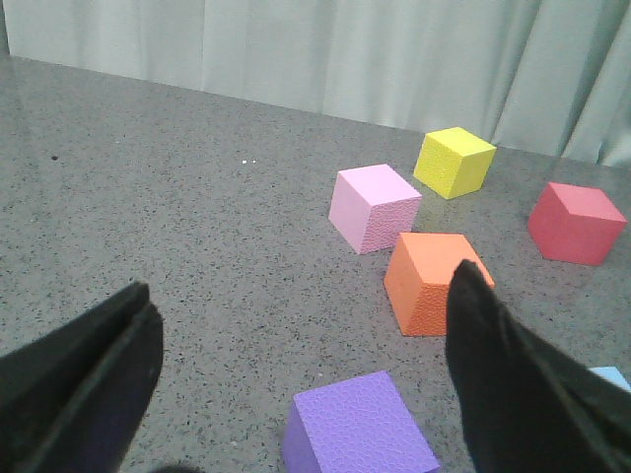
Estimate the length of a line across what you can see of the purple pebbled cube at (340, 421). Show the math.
Physical span ~ 7.1 cm
Opposite edges: (287, 421), (415, 421)
Span in the image = 415 - 287 = 128 px
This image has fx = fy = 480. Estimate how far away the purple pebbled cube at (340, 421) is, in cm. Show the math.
Distance = focal length * physical span / span in the image = 480 * 7.1 / 128 = 26.6 cm
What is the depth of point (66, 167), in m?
0.508
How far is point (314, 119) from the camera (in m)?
0.701
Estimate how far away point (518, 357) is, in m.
0.083
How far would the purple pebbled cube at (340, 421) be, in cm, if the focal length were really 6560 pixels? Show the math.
Distance = focal length * physical span / span in the image = 6560 * 7.1 / 128 = 363.9 cm
